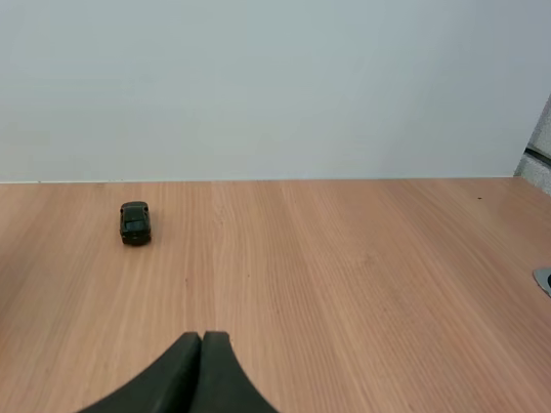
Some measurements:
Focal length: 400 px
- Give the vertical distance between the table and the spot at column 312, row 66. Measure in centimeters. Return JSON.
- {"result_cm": 13.4}
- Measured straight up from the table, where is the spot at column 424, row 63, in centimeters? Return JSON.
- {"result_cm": 13.9}
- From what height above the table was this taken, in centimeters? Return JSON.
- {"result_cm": 22.1}
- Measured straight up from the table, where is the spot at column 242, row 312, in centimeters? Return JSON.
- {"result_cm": 0.0}
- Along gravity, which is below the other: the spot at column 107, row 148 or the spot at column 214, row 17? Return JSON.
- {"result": "spot at column 107, row 148"}
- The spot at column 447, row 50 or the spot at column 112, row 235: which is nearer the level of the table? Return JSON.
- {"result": "spot at column 112, row 235"}
